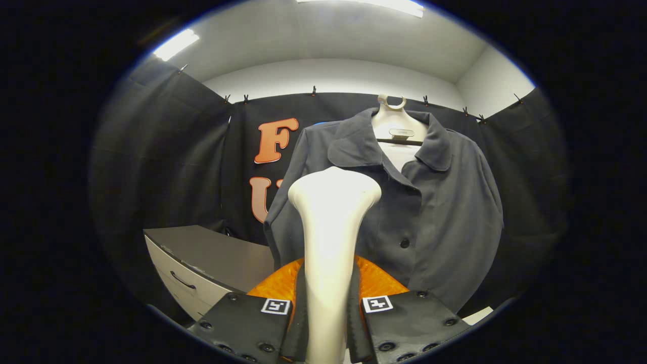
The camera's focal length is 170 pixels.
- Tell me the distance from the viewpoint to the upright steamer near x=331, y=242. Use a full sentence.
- As far as I can tell, the upright steamer near x=331, y=242 is 11.8 centimeters from the camera.
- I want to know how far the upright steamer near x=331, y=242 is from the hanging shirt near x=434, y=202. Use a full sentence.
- The vector from the upright steamer near x=331, y=242 to the hanging shirt near x=434, y=202 has a length of 21.8 centimeters.
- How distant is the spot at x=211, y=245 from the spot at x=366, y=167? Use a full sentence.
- The 3D distance between the spot at x=366, y=167 and the spot at x=211, y=245 comes to 57.6 centimeters.
